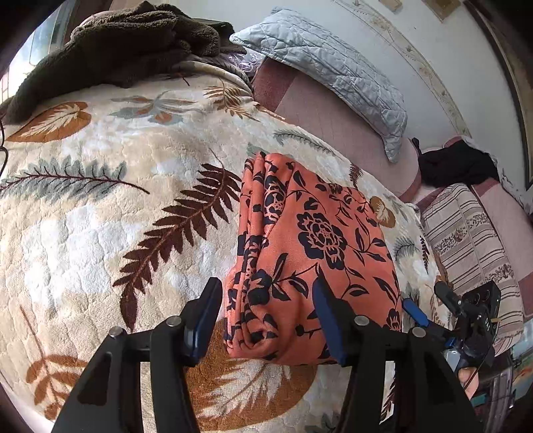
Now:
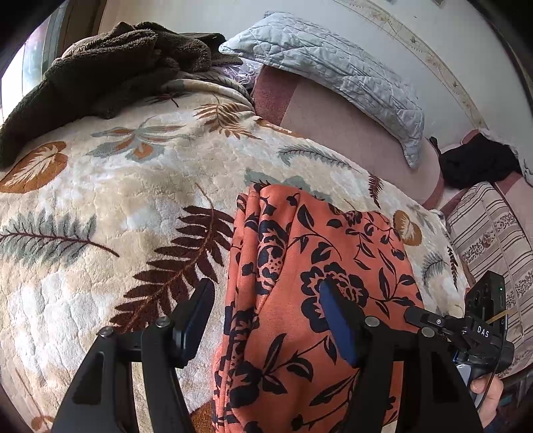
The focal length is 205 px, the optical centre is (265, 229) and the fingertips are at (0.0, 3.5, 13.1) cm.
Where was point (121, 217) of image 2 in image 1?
[151, 164]
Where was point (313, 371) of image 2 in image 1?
[308, 289]
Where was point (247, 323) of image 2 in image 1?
[257, 244]
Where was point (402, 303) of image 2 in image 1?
[374, 258]
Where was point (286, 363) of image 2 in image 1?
[288, 278]
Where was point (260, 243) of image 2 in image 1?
[267, 190]
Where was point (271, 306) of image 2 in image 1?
[277, 232]
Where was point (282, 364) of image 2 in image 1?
[285, 278]
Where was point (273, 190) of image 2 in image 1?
[276, 156]
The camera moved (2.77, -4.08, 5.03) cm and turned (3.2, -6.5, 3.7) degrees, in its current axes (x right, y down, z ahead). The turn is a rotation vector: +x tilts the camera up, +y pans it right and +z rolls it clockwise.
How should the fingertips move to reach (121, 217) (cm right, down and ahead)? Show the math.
Same point in image 1: (151, 164)
Lens distortion: too large to triangulate
Depth ~ 15.3 cm
Right of the camera ~ -13.2 cm
Down from the camera ~ -1.1 cm
From the fingertips = (right, down, depth) - fingertips = (-13.2, -1.1, 15.3) - (0.0, 3.5, 13.1) = (-13.2, -4.6, 2.2) cm
Would closing now pinch that exact spot? no
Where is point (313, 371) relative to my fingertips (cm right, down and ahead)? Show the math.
Same point in image 1: (308, 289)
Lens distortion: too large to triangulate
Depth ~ 11.5 cm
Right of the camera ~ 3.3 cm
Down from the camera ~ 9.9 cm
From the fingertips = (right, down, depth) - fingertips = (3.3, 9.9, 11.5) - (0.0, 3.5, 13.1) = (3.3, 6.4, -1.6) cm
Would closing now pinch that exact spot? no
